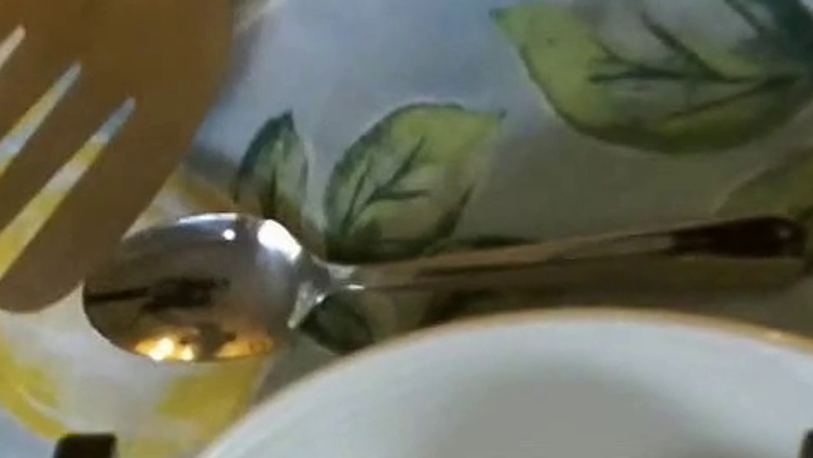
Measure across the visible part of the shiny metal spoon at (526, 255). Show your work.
True size ≈ 13.0 cm
Opposite edges: (82, 300), (801, 228)
Apparent size = sqrt((801 - 82)^2 + (300 - 228)^2) = 723 px
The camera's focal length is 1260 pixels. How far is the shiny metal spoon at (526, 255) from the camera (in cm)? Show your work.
Distance from the camera = focal length * true size / apparent size = 1260 * 13.0 / 723 = 22.7 cm
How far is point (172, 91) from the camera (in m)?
0.241
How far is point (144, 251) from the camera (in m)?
0.242
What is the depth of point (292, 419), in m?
0.225
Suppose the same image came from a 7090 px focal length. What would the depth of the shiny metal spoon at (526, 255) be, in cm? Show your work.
Distance from the camera = focal length * true size / apparent size = 7090 * 13.0 / 723 = 127.5 cm
